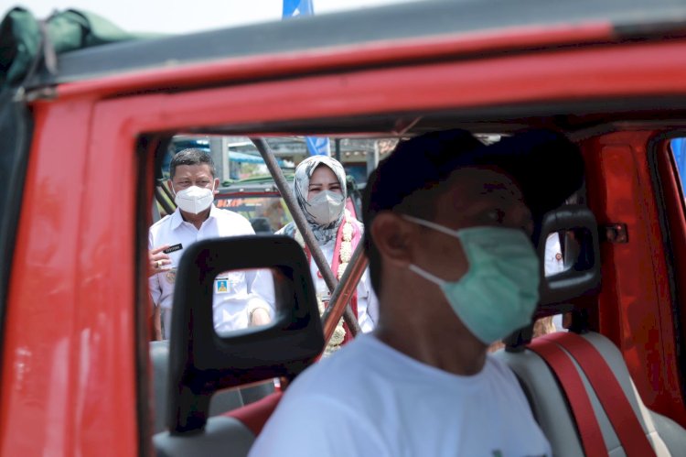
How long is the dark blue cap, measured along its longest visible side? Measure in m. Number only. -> 0.25
